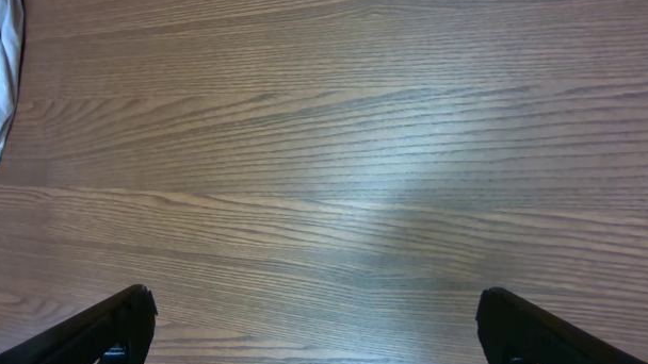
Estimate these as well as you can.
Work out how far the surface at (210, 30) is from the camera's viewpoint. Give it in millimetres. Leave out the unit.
414

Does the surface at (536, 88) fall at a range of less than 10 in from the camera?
no

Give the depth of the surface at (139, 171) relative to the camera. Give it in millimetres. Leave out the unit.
440

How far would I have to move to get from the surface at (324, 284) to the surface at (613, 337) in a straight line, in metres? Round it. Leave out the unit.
0.27

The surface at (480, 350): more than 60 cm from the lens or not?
no

